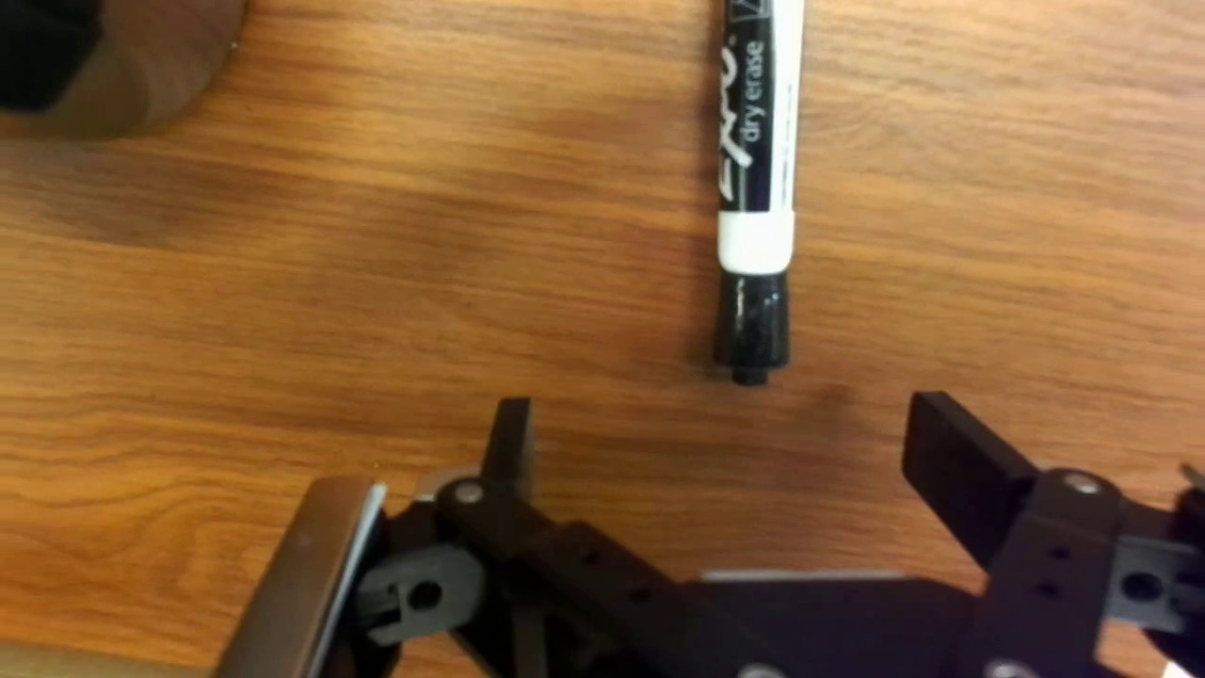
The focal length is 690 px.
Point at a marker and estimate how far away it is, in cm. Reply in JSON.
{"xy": [757, 188], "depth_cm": 16.2}
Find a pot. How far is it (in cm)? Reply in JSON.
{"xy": [188, 56], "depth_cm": 15.4}
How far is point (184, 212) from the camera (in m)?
0.180
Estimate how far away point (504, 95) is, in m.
0.170
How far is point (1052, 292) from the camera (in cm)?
17.8
